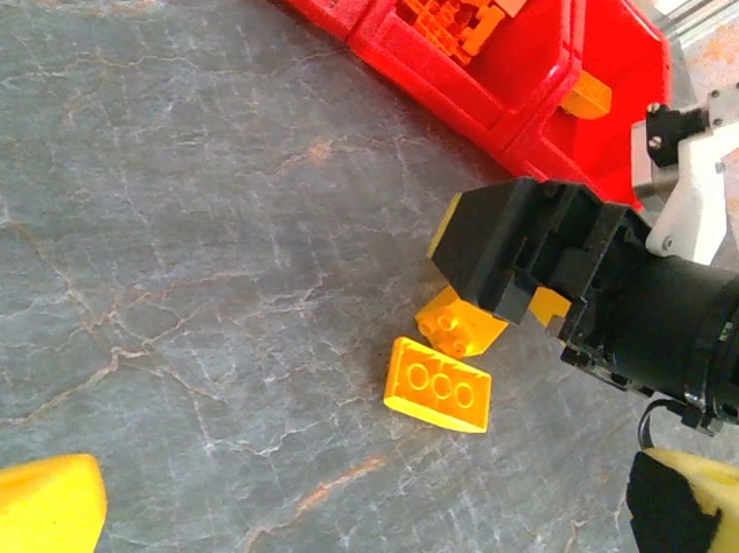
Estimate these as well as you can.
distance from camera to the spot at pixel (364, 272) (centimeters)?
29.5 cm
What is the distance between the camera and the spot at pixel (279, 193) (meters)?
0.277 m
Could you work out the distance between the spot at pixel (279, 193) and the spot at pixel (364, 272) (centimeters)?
6.2 cm
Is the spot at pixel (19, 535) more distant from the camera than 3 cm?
yes
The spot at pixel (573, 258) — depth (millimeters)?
220 mm
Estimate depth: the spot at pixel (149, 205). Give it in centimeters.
23.5 cm
